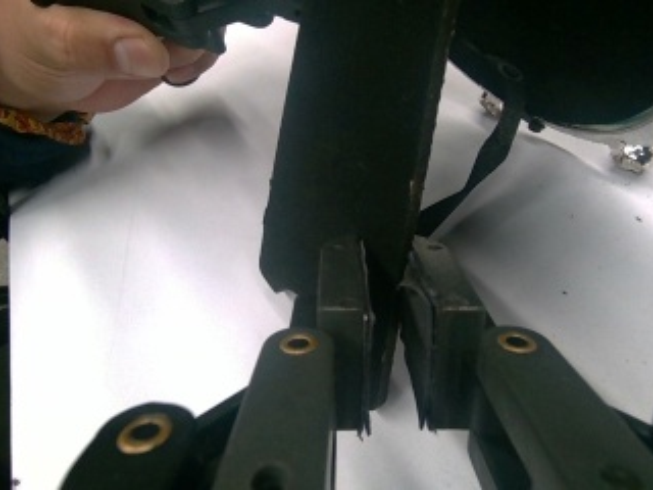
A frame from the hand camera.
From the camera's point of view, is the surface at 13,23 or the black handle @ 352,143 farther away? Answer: the surface at 13,23
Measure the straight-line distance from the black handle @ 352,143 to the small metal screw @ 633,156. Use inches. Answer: 4 in
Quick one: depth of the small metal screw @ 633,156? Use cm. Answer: 14 cm
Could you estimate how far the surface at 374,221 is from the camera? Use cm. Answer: 9 cm
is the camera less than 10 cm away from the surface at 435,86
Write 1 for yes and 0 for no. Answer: 1
